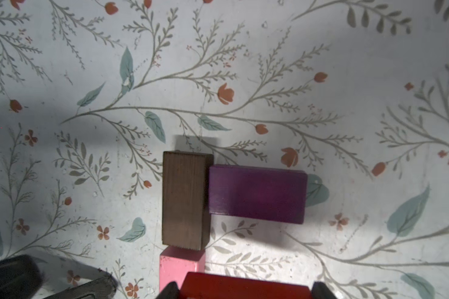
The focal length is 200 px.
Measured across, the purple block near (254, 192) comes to 29 mm.
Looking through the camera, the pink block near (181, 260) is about 138 mm away.
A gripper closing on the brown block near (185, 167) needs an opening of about 31 mm.
